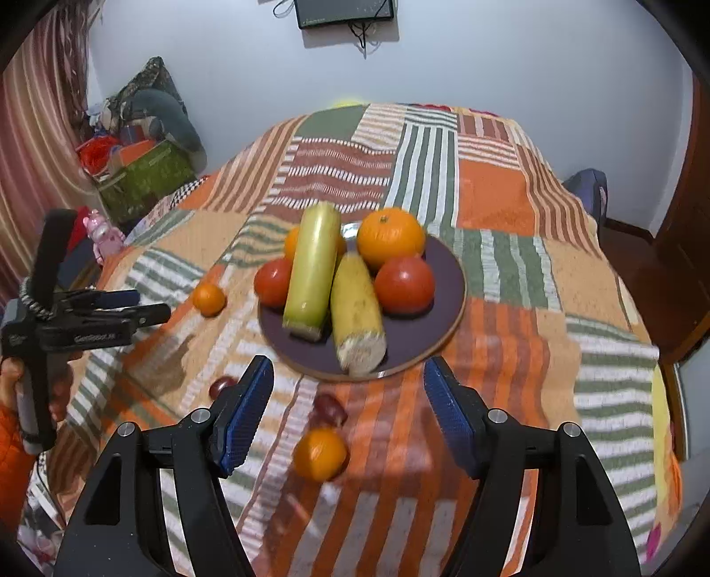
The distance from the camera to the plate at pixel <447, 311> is 0.209 metres.
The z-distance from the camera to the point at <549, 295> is 0.218 metres.
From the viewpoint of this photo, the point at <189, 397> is 0.197 metres away.
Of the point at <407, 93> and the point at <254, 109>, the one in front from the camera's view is the point at <407, 93>.
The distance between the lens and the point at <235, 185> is 0.440 metres.
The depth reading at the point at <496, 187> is 0.342 metres.
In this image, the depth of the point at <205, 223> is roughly 0.387 metres.
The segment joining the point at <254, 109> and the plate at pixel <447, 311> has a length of 1.398 metres.
